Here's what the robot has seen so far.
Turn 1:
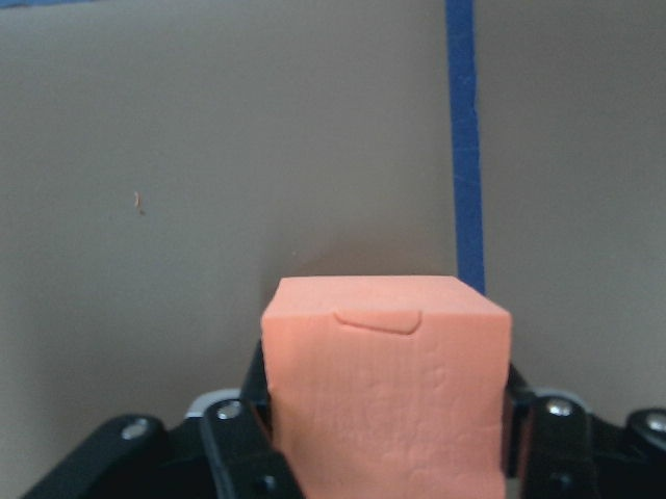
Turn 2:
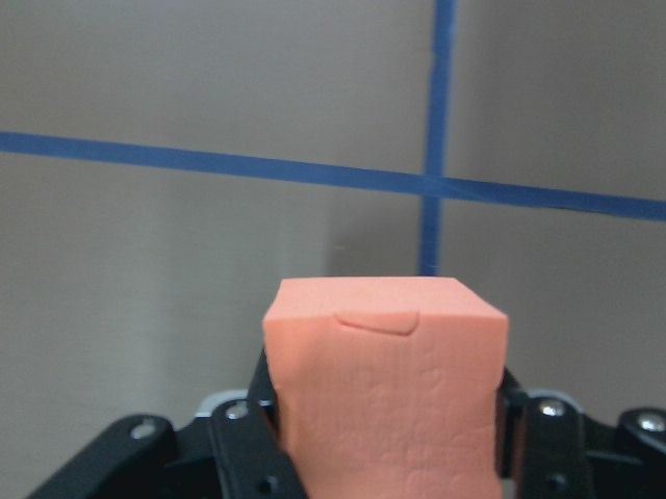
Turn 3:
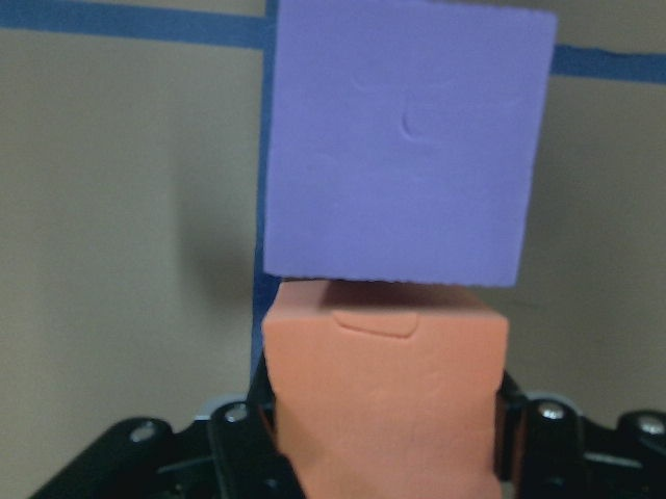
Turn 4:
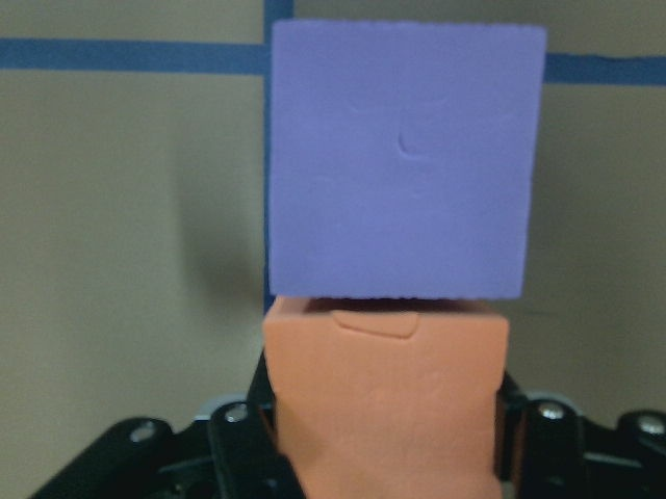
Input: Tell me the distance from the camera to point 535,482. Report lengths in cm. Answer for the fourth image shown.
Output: Depth: 8.5 centimetres.
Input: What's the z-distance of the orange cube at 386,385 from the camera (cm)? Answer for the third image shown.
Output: I'd estimate 12.0 centimetres.
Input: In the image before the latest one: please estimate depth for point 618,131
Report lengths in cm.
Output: It's about 16.4 centimetres away.
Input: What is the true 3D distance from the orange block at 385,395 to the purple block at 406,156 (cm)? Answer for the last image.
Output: Close to 5.8 centimetres.
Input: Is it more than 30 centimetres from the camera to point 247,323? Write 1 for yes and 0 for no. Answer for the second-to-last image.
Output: 0
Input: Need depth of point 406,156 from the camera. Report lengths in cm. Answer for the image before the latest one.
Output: About 9.9 centimetres from the camera.
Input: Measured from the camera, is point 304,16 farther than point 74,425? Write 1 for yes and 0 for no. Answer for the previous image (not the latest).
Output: 0
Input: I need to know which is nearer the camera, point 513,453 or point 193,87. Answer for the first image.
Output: point 513,453
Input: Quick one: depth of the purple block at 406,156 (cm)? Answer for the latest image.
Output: The camera is 10.1 centimetres from the purple block at 406,156.
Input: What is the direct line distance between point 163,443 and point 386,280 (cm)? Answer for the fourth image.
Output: It's about 5.9 centimetres.
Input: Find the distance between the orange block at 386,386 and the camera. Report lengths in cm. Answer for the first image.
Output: 11.9 centimetres or so.
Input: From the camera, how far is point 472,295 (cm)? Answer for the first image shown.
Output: Maybe 14.1 centimetres.
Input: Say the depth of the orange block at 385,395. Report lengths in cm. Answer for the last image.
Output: It's 11.9 centimetres away.
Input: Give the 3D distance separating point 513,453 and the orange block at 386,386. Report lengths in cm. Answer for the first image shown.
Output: It comes to 3.4 centimetres.
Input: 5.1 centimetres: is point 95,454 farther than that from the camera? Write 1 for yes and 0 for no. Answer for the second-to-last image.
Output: 1
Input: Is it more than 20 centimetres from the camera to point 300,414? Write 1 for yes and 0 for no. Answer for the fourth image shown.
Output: 0
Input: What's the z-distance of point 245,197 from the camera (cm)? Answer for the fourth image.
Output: It's about 16.7 centimetres away.
